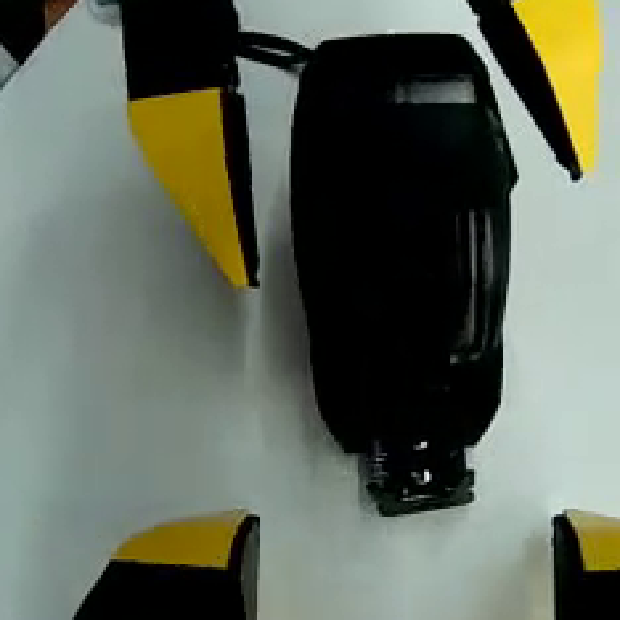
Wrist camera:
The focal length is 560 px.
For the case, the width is 1.8 in.
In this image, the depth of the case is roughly 4.2 in.
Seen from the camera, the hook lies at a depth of 4.9 in.
